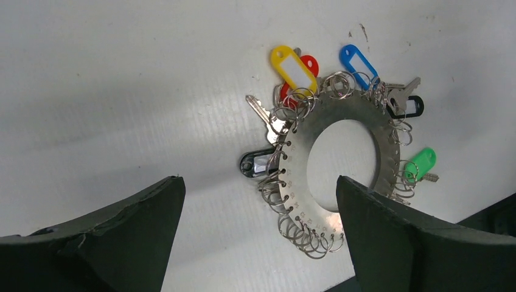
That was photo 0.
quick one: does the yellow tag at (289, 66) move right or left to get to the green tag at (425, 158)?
right
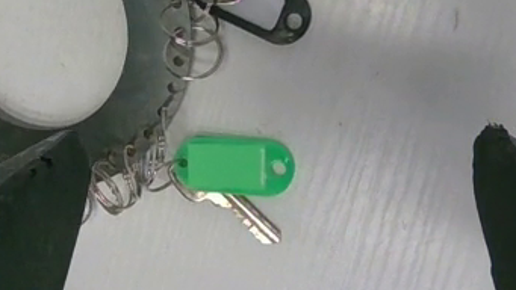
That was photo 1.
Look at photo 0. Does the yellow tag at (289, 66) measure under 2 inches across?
yep
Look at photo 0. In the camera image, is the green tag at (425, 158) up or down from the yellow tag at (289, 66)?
down
